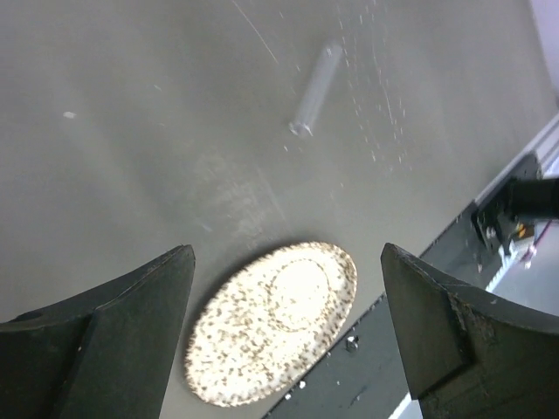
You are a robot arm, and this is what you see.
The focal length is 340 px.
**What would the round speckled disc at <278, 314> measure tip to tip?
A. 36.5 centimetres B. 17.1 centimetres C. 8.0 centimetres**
B

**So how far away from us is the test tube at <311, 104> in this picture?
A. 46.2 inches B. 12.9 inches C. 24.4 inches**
B

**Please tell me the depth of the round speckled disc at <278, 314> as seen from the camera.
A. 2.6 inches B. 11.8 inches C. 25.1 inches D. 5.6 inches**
B

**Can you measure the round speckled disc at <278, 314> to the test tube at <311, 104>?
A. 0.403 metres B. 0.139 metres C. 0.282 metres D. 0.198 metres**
D

